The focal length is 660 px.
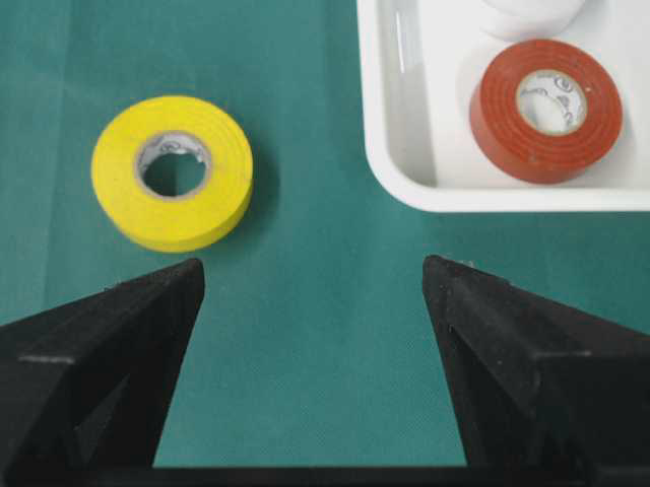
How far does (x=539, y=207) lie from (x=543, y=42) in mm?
100

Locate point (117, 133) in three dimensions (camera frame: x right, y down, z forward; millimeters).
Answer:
(-94, -56, 306)

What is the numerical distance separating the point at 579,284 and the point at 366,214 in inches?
4.32

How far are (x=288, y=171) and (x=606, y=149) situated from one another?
0.507 ft

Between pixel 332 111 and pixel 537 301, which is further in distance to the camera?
pixel 332 111

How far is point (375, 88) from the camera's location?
0.979 feet

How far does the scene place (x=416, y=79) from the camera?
13.55 inches

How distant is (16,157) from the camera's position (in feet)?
1.043

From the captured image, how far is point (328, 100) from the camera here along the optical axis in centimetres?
34.0

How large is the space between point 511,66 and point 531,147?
0.147 ft

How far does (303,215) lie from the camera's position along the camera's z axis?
321 mm

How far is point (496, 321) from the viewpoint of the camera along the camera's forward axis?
0.106 metres

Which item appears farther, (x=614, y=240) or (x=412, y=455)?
(x=614, y=240)

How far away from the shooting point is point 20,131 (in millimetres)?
322

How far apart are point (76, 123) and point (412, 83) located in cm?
17.1

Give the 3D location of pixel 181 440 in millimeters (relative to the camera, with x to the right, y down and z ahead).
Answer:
(-60, 81, 286)

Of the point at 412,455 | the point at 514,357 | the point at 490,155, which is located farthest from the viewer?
the point at 490,155

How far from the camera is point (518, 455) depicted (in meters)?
0.112

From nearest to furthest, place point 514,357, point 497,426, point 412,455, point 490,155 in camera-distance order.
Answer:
point 514,357, point 497,426, point 412,455, point 490,155

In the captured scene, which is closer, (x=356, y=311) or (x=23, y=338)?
(x=23, y=338)

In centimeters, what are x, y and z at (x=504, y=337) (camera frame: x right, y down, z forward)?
(2.8, 1.3, 10.1)

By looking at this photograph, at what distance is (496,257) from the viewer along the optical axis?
1.060ft
